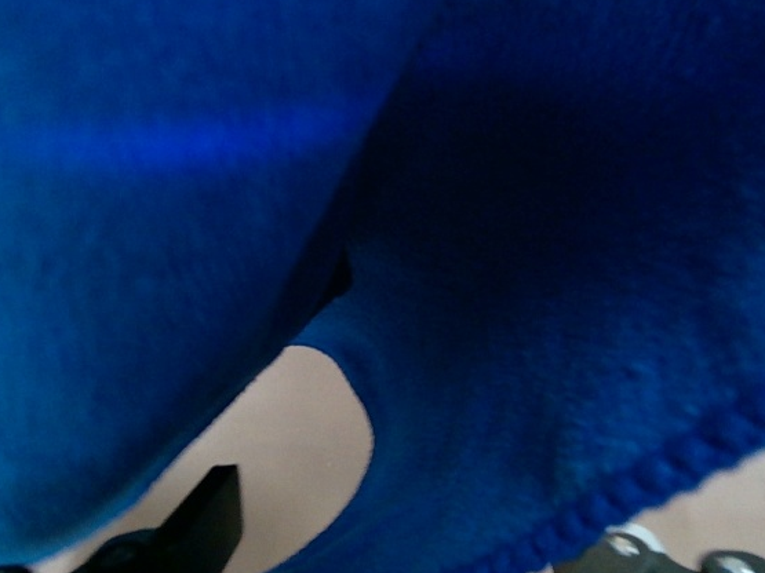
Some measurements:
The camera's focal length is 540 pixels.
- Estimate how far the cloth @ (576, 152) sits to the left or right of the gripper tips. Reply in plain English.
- 2.0 inches right to line up with the cloth @ (576, 152).
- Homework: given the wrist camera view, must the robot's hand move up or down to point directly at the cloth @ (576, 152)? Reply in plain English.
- Shift up.
